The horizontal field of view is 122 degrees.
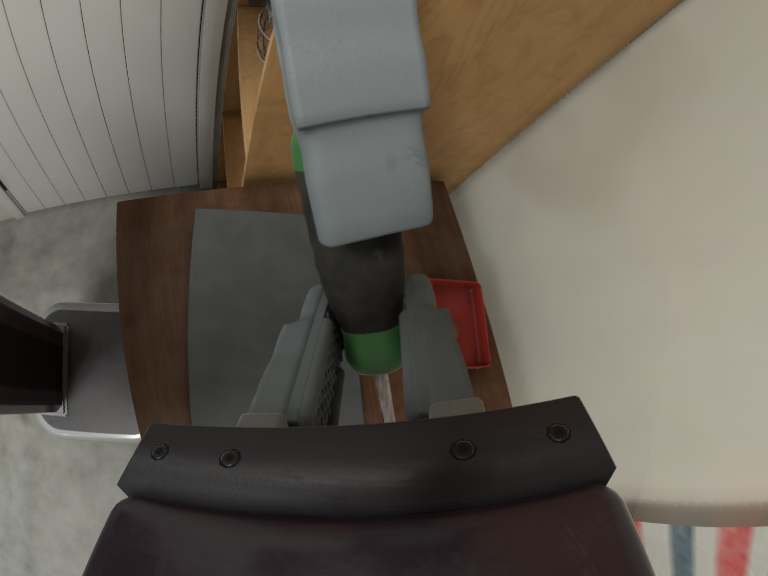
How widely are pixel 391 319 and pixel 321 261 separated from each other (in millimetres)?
33

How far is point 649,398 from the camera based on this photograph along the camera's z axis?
1.478ft

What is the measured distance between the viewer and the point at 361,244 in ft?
0.361

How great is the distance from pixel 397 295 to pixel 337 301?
21 millimetres

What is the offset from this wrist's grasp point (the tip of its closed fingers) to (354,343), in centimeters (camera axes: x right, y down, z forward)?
(-0.6, 1.3, -1.7)

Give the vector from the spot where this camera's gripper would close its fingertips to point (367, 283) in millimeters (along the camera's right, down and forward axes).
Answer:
(-1, -10, -36)

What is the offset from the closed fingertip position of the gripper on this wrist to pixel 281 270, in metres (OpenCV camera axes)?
(-0.143, -0.034, 0.354)

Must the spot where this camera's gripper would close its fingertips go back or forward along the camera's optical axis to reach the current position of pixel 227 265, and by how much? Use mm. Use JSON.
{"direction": "forward", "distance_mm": 322}

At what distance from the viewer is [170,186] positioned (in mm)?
1214

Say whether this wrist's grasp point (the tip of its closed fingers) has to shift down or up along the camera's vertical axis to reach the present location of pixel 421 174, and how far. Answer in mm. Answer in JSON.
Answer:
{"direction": "up", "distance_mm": 35}

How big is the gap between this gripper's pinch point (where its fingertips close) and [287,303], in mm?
369

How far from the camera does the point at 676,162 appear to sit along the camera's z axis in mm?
368

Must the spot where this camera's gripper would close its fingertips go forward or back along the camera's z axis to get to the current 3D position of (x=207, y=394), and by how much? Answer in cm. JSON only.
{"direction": "forward", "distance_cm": 26.3}

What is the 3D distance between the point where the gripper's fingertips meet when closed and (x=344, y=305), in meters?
0.031

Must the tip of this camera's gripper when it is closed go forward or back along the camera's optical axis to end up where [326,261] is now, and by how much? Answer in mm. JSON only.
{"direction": "back", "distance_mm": 38}

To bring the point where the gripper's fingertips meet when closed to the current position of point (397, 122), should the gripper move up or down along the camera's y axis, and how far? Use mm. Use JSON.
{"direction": "up", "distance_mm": 45}

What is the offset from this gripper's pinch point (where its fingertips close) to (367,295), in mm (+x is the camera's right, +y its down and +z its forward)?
(-1, -6, -33)

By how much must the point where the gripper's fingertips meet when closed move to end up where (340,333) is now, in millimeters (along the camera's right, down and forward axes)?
(-13, 11, -3)

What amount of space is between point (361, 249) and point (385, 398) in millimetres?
81

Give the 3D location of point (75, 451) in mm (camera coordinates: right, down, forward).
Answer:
(-1053, 558, 826)
